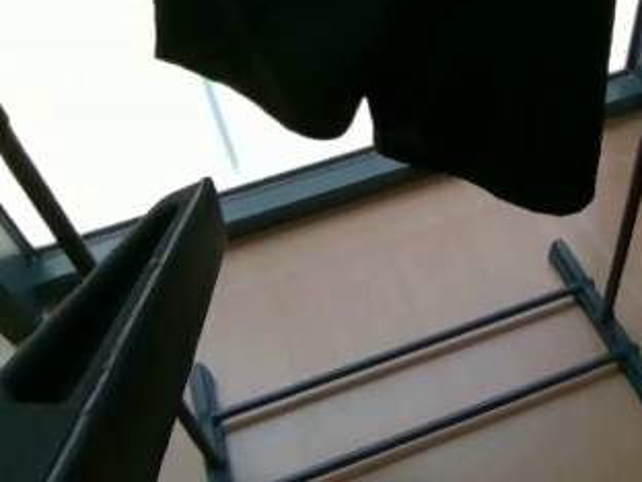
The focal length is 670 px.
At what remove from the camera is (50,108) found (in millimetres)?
1516

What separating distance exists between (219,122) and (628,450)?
3.709ft

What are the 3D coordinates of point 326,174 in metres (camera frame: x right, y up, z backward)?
(0.017, 0.166, -1.658)

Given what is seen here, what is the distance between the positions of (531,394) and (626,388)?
0.586 ft

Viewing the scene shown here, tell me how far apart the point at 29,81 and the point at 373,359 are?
90.3 centimetres

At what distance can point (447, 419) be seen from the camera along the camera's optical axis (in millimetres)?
1213

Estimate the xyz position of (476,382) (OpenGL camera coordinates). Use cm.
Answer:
(29.8, -27.0, -125.9)

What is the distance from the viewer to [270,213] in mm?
1610

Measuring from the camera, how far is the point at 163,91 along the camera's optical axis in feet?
5.113

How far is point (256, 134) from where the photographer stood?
5.467 ft

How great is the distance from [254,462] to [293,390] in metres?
0.148

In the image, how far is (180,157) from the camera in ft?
5.516

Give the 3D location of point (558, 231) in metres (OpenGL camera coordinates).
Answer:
(0.538, 0.022, -1.459)

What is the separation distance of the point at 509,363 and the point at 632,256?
39.1 centimetres

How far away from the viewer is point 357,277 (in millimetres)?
1487

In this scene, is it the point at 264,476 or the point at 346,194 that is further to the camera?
the point at 346,194

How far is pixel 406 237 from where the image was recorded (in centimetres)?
154.3

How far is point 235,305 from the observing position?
4.909 feet

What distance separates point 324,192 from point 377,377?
50.0 centimetres

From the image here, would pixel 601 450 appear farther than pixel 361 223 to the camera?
No
